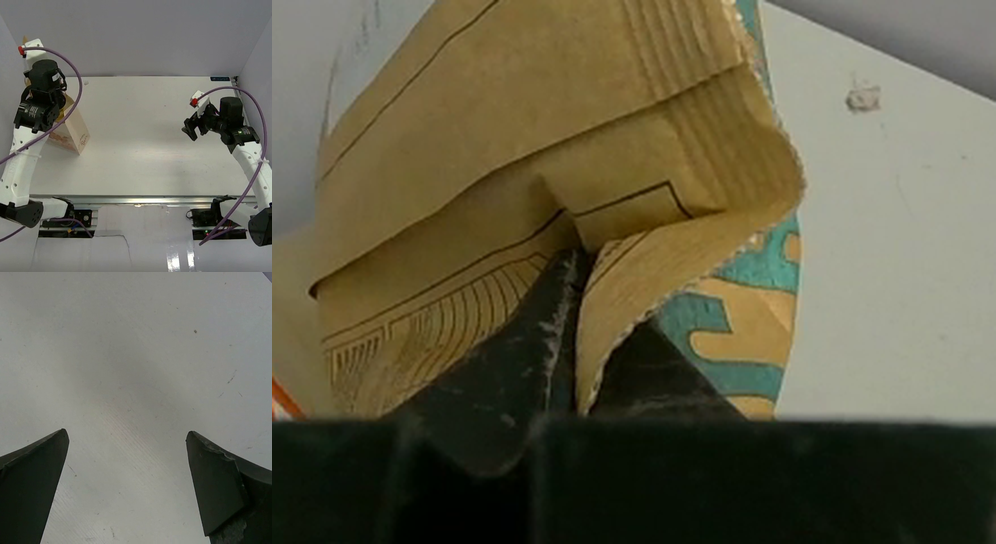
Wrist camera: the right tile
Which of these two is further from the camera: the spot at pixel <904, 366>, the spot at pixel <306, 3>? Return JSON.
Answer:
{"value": "spot at pixel <904, 366>"}
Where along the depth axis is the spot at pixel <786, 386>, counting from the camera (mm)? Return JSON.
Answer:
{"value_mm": 582}
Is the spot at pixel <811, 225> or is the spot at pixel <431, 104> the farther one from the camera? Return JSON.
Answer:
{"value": "spot at pixel <811, 225>"}
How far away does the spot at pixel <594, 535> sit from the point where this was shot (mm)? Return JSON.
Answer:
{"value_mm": 34}
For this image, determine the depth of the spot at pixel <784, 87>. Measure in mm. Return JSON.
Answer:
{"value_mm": 675}
